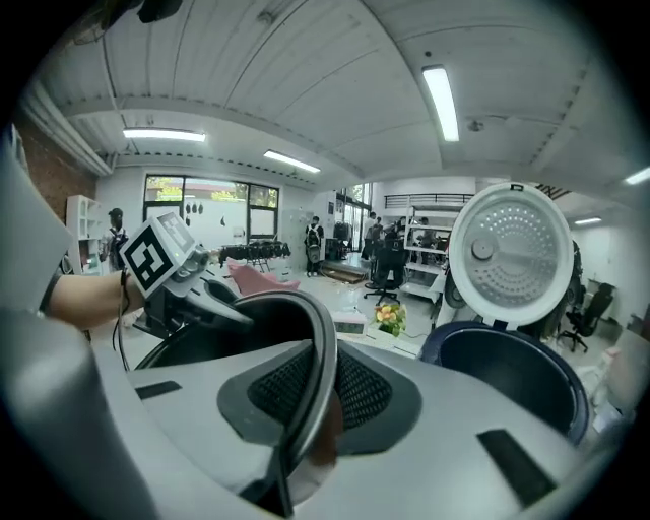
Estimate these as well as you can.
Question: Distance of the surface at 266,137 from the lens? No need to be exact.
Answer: Roughly 7 feet.

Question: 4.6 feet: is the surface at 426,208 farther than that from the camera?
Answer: Yes.

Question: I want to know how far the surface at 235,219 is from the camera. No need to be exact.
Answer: Roughly 12 feet.

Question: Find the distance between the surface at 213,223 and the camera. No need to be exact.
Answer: Roughly 11 feet.

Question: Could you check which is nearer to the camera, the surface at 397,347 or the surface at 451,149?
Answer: The surface at 397,347.

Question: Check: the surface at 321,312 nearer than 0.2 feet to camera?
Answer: No.

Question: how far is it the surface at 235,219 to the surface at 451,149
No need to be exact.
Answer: Roughly 16 feet.

